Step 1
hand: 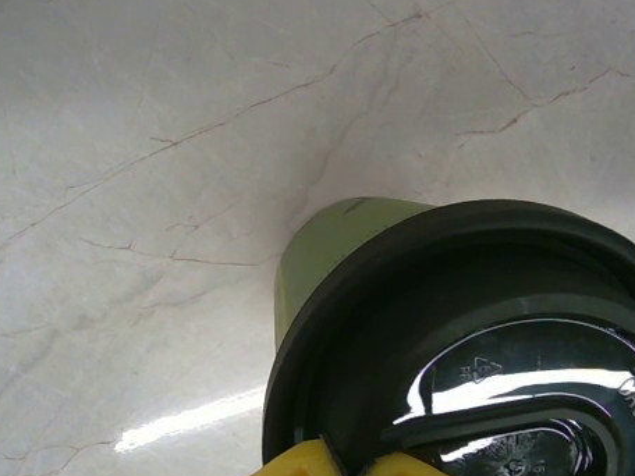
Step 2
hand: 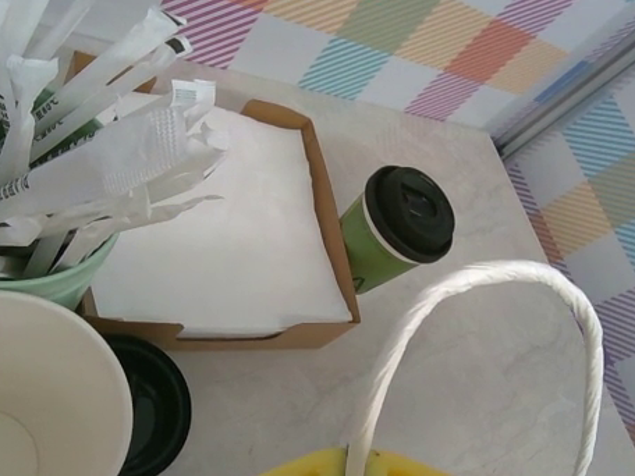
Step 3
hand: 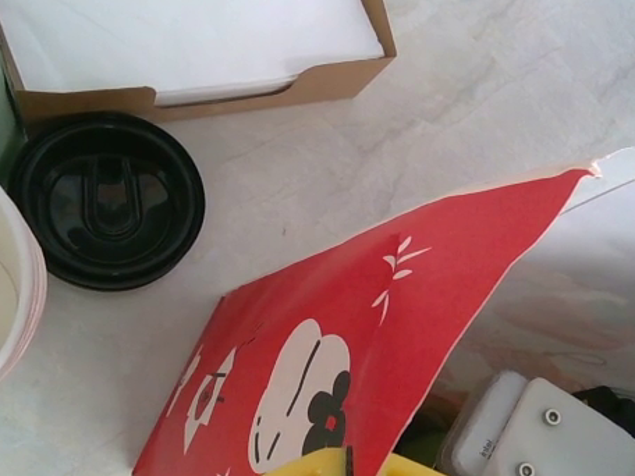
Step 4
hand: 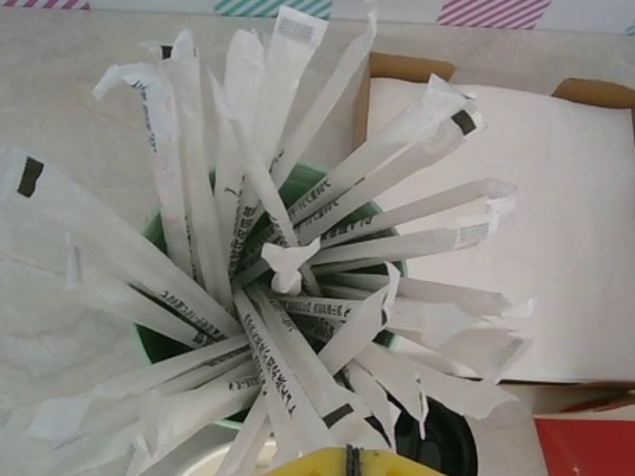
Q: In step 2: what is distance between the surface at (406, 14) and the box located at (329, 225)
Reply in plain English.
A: Taking depth into account, the surface at (406, 14) and the box located at (329, 225) are 26.3 centimeters apart.
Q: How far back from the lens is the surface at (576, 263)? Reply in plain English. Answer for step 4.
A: The distance from the camera to the surface at (576, 263) is 35.0 centimeters.
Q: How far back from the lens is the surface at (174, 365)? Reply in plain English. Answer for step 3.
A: From where the picture was taken, the surface at (174, 365) is about 30.6 centimeters away.
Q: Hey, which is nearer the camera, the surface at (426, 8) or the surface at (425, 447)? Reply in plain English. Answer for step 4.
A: Looking at the surface at (426, 8) and the surface at (425, 447), the camera sits closer to the surface at (425, 447).
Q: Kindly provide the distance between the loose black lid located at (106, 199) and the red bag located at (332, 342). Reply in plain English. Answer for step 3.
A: The Euclidean distance from the loose black lid located at (106, 199) to the red bag located at (332, 342) measures 21.1 centimeters.
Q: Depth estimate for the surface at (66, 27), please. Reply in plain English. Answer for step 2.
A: The z-distance from the camera to the surface at (66, 27) is 23.6 centimeters.
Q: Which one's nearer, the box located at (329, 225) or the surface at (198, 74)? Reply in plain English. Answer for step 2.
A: Looking at the box located at (329, 225) and the surface at (198, 74), the camera sits closer to the box located at (329, 225).
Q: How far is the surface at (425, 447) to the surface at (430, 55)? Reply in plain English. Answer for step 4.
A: In the real scene, the surface at (425, 447) and the surface at (430, 55) are separated by 29.8 centimeters, point to point.
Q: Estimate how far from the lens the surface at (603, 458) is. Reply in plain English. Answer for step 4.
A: The distance between the lens and the surface at (603, 458) is 26.6 centimeters.
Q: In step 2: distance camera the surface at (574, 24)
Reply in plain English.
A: Along the camera's viewing axis, the surface at (574, 24) is 68.5 centimeters out.
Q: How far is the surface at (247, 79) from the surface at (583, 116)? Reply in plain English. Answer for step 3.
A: Straight-line distance, the surface at (247, 79) to the surface at (583, 116): 31.5 centimeters.
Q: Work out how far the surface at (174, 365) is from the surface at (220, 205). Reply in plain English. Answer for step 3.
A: The surface at (174, 365) and the surface at (220, 205) sit about 9.7 centimeters from each other.
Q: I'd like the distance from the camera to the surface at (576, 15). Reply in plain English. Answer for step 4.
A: The estimated depth of the surface at (576, 15) from the camera is 45.2 centimeters.
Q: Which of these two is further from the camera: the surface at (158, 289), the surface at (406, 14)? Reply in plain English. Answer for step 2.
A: When the surface at (158, 289) and the surface at (406, 14) are compared by camera distance, the farther is the surface at (406, 14).
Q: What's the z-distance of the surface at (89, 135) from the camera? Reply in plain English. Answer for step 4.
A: The camera is separated from the surface at (89, 135) by 38.2 centimeters.
